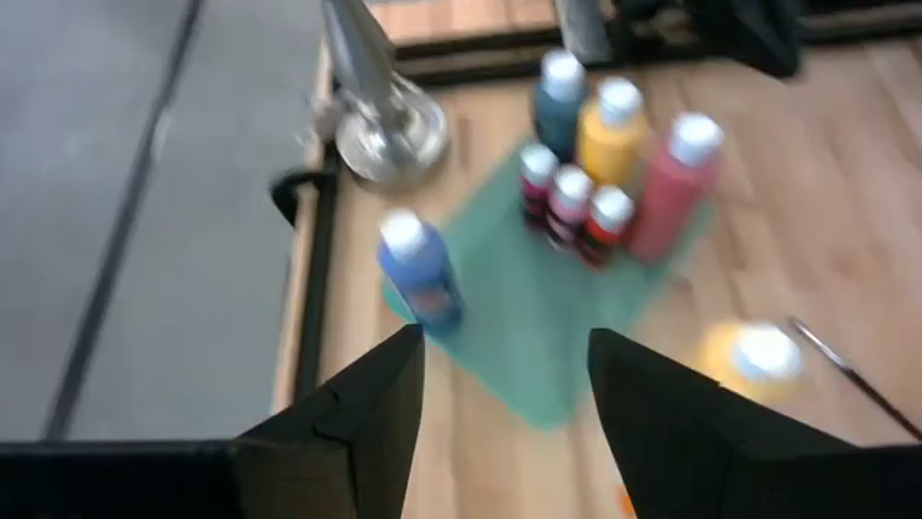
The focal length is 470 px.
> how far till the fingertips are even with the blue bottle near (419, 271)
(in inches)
8.4 in
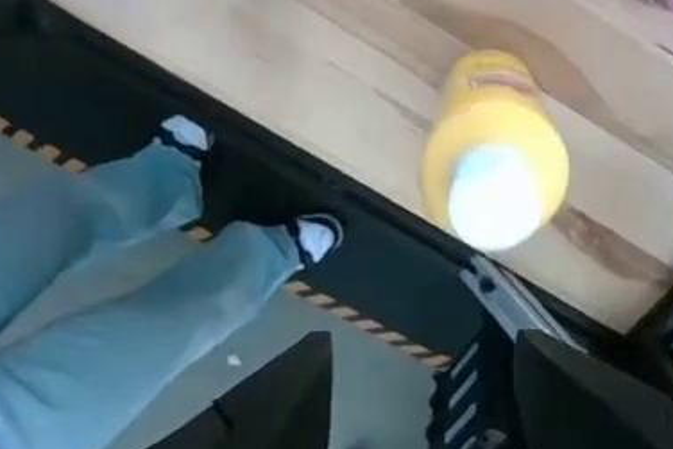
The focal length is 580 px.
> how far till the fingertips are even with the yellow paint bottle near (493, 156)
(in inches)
3.0 in
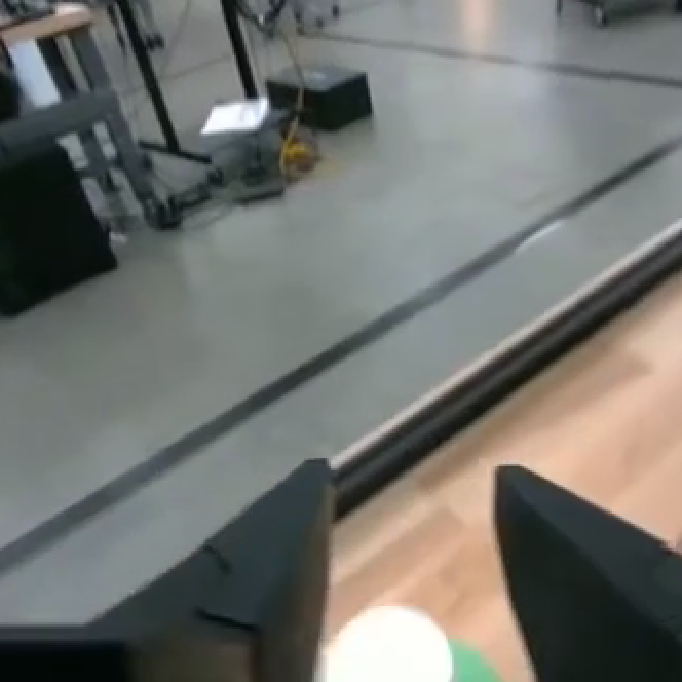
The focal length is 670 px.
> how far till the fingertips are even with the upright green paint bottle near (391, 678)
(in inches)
0.3 in
